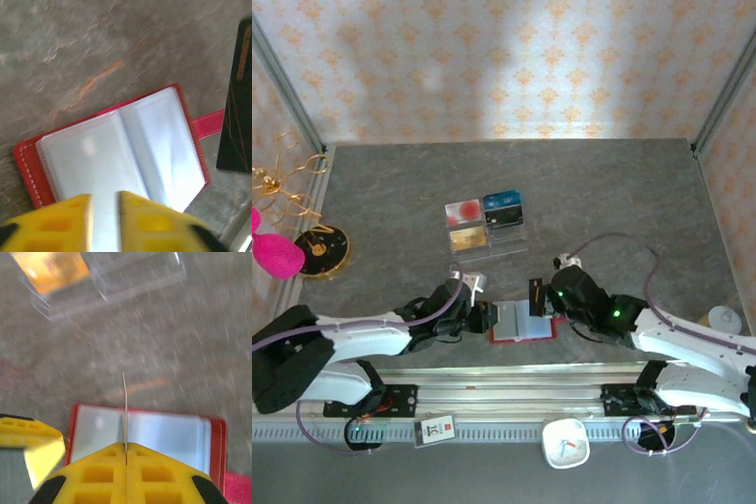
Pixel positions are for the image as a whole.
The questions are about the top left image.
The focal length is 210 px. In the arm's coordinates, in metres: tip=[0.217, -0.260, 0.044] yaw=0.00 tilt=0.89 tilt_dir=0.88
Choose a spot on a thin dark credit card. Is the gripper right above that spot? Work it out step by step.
Thin dark credit card: at (247, 95)
Going straight down, the gripper lands at: (67, 195)
Offset right in the picture ≈ 0.064 m
Offset up in the picture ≈ 0.052 m
Picture right, in the arm's axes = (cos(yaw), sin(yaw)) = (cos(0.00), sin(0.00)) = (1.000, 0.000)
Picture up, in the arm's axes = (-sin(yaw), cos(yaw)) = (0.000, 1.000)
Move = offset right × picture right + offset up × picture up = 0.064 × (1.000, 0.000) + 0.052 × (0.000, 1.000) = (0.064, 0.052) m
Goal = tip + move = (0.217, -0.260) + (0.064, 0.052) = (0.281, -0.208) m
Distance to move = √(0.064² + 0.052²) = 0.082 m
Lined up (within 0.02 m)? 0.082 ≥ 0.02, so no
